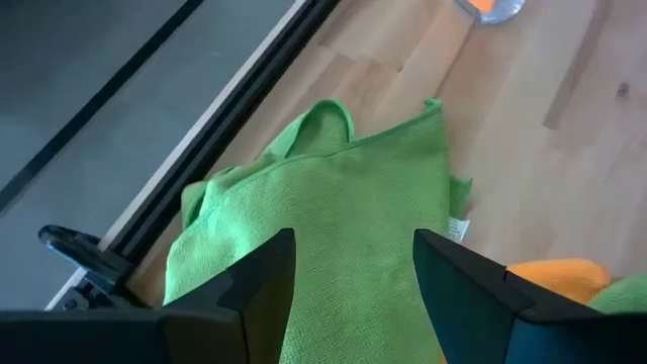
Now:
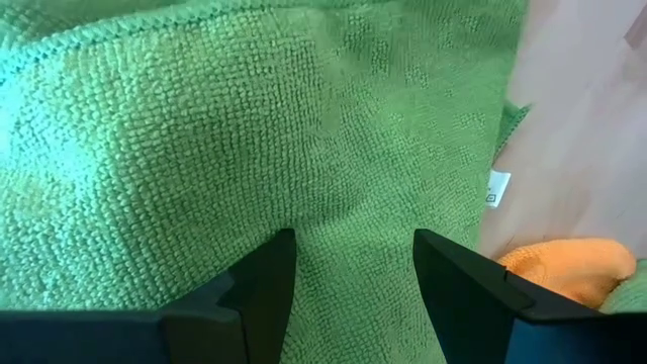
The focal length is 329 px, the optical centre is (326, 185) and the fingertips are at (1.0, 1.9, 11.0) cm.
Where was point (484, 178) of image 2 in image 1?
[443, 224]
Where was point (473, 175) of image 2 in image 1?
[434, 223]
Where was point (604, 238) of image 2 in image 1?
[575, 257]
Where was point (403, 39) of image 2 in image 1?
[369, 160]
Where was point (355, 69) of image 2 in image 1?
[344, 178]
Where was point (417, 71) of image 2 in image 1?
[381, 173]
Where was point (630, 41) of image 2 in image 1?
[548, 126]
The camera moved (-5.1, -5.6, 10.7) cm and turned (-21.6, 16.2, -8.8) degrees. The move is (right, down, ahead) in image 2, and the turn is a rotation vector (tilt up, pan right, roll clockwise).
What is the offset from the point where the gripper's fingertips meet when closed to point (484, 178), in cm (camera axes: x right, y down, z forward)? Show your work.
Same point in image 1: (443, 224)
Lens distortion: small
With the camera's turn undone = (443, 224) rotated by (21.6, -16.2, 8.8) degrees = (348, 109)
Disparity in x = 348 - 484 = -136 px
Pixels from centre = 348 - 326 = 22 px
Depth = (focal length × move right - pixels from centre × move ahead) / disparity = (329 × (-5.1) - 22 × 10.7) / (-136) = (-1677.9 - 235.4) / (-136) = -1913.3 / (-136) = 14.1 cm
Right of the camera = (x - centre x) × depth / focal length = (484 - 326) × 14.1 / 329 = 6.8 cm
Down from the camera = (y - centre y) × depth / focal length = (178 - 185) × 14.1 / 329 = -0.3 cm
Offset = (right, down, depth) - fingertips = (6.8, -0.3, 14.1) - (1.0, 1.9, 11.0) = (5.8, -2.2, 3.1) cm
If I closed now, would that point be between the fingertips? no
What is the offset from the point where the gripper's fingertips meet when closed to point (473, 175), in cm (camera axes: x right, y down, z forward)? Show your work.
Same point in image 1: (434, 223)
Lens distortion: small
With the camera's turn undone = (434, 223) rotated by (21.6, -16.2, 8.8) degrees = (341, 106)
Disparity in x = 341 - 473 = -132 px
Pixels from centre = 341 - 326 = 15 px
Depth = (focal length × move right - pixels from centre × move ahead) / disparity = (329 × (-5.1) - 15 × 10.7) / (-132) = (-1677.9 - 160.5) / (-132) = -1838.4 / (-132) = 13.9 cm
Right of the camera = (x - centre x) × depth / focal length = (473 - 326) × 13.9 / 329 = 6.2 cm
Down from the camera = (y - centre y) × depth / focal length = (175 - 185) × 13.9 / 329 = -0.4 cm
Offset = (right, down, depth) - fingertips = (6.2, -0.4, 13.9) - (1.0, 1.9, 11.0) = (5.2, -2.3, 2.9) cm
If I closed now, would that point be between the fingertips? no
